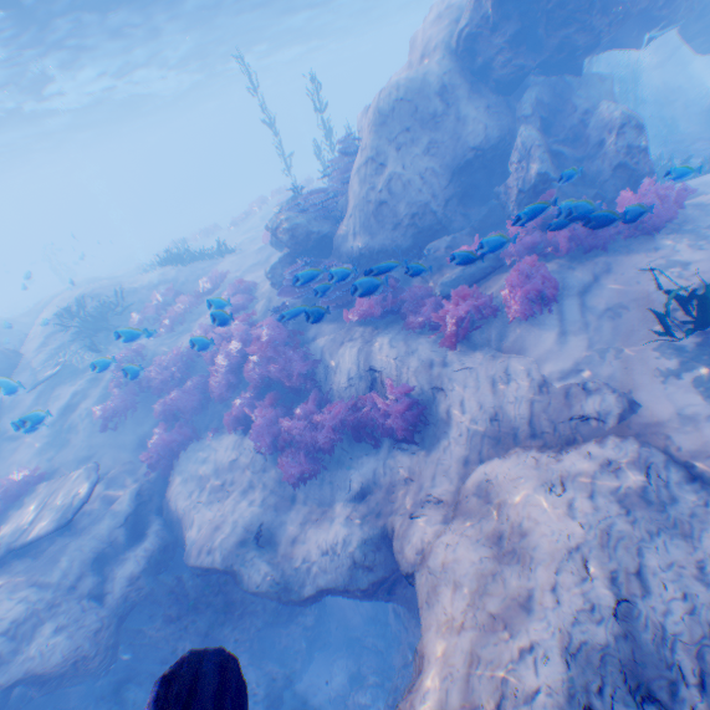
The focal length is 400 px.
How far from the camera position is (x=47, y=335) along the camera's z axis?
1648 centimetres

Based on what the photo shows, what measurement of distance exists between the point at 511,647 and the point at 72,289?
29.6 meters

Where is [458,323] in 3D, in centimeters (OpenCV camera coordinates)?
(232, -69, 902)

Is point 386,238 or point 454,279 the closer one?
point 454,279

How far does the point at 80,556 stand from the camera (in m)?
9.11

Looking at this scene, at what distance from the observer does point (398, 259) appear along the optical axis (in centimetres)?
1170

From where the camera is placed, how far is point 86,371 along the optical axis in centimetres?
1452

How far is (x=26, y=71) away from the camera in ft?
67.7

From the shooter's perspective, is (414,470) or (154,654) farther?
(154,654)

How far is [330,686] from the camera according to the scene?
1294 cm

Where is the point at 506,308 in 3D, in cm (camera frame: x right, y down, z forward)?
(313, -94, 830)

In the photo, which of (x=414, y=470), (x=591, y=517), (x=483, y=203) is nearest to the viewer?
(x=591, y=517)

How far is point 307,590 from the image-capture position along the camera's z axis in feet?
25.6

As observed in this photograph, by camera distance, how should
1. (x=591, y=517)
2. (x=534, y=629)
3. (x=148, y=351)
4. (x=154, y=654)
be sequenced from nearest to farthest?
1. (x=534, y=629)
2. (x=591, y=517)
3. (x=154, y=654)
4. (x=148, y=351)

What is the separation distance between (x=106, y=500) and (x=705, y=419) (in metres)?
13.1

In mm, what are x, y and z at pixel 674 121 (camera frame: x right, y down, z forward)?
(17139, -12525, 21908)

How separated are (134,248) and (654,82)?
5512cm

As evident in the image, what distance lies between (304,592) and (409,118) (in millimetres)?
12575

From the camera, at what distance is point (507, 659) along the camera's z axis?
166 inches

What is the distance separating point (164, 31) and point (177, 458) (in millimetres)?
24692

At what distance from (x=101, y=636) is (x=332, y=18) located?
147ft

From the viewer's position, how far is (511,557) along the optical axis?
17.4ft

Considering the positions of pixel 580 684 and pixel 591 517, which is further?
pixel 591 517
